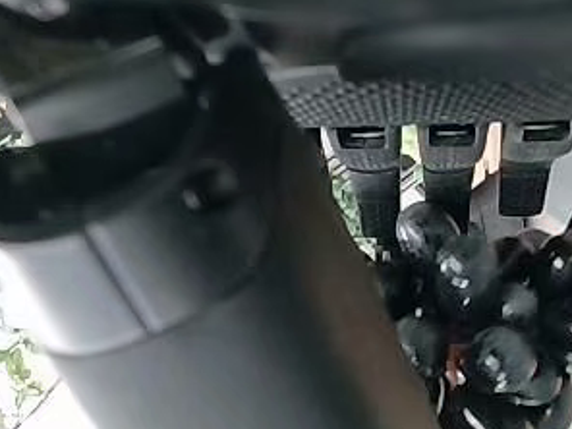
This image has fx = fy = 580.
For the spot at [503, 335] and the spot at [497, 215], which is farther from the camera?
the spot at [497, 215]
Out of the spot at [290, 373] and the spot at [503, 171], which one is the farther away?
The spot at [503, 171] lies farther out.
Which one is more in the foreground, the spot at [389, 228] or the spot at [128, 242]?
The spot at [128, 242], it seems.
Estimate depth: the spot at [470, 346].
Approximately 12 cm.
